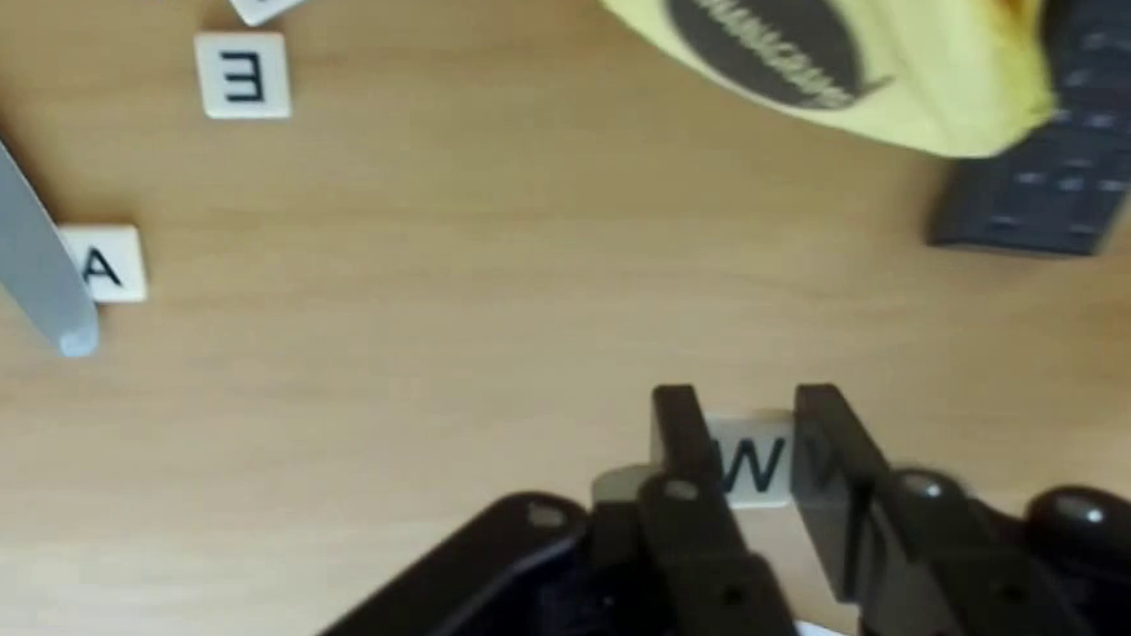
Prompt: To move the tile at (115, 270) farther from the frame's centre, would a left or right pan of the camera help?
Response: right

Prompt: Starting from the middle of the photo, should the arm slide left or right to touch the tile at (115, 270)?
Response: left

